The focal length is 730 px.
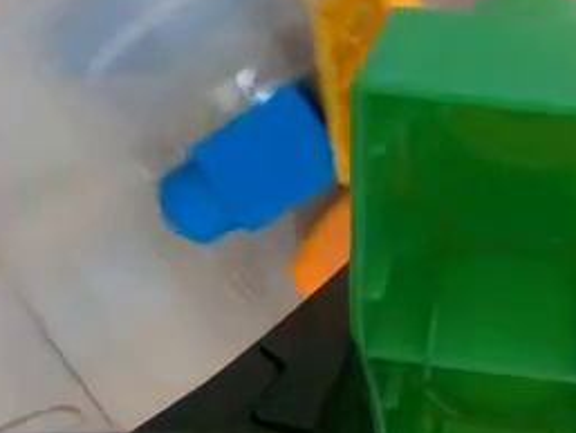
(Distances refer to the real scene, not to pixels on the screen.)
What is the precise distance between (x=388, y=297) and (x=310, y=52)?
7.27 inches

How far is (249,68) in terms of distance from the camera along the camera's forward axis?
0.844 ft

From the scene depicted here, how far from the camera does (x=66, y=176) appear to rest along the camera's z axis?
274 millimetres

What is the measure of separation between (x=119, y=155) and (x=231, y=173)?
0.055 metres

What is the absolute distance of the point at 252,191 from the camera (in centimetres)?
23.5

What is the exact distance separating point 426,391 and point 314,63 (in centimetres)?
18.2

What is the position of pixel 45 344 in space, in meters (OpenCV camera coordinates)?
(-0.085, 0.046, 0.290)

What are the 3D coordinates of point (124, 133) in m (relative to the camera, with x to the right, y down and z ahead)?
(-0.055, -0.029, 0.268)

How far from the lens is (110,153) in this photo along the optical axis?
0.270 meters

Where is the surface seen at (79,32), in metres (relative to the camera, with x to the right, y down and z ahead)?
(-0.069, -0.063, 0.261)

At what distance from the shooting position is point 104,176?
0.272 m

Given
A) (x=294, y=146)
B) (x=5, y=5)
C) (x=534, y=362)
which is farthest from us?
(x=5, y=5)

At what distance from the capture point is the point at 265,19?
0.829ft

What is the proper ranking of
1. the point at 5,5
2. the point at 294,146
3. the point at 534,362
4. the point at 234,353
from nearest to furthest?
the point at 534,362
the point at 294,146
the point at 5,5
the point at 234,353

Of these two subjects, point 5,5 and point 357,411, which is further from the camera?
point 5,5

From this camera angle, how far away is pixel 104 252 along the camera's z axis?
279mm

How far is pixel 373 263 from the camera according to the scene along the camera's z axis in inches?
3.04

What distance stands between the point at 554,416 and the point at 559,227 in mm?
25

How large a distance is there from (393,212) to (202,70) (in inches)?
7.55

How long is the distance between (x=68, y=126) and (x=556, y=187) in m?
0.220

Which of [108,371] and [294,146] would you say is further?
[108,371]

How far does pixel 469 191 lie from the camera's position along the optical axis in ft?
0.262
